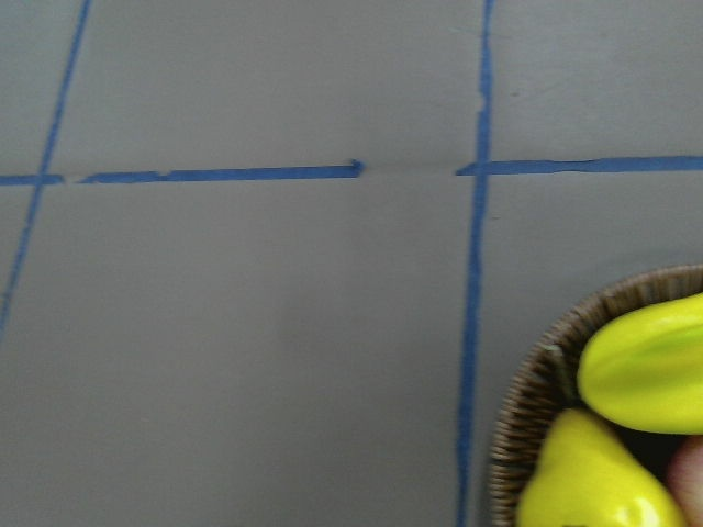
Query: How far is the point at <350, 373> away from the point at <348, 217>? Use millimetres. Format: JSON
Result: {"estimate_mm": 115}
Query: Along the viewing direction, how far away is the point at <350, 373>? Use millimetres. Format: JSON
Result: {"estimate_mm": 354}
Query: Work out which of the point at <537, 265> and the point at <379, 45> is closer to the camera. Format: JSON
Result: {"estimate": "point at <537, 265>"}
